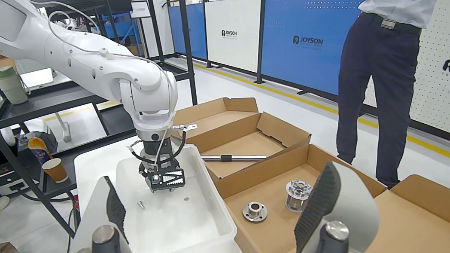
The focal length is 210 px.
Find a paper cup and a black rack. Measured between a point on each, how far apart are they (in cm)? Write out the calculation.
Paper cup: at (53, 167), depth ≈ 87.2 cm
Black rack: at (62, 96), depth ≈ 79.7 cm
Difference across the image ≈ 30.4 cm
Depth difference = 87.2 - 79.7 = 7.5 cm
Total distance = √(difference across the image² + depth difference²) = √(30.4² + 7.5²) = 31.3 cm
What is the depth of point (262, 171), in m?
0.539
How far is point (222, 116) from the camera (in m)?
0.840
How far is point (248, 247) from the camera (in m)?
0.350
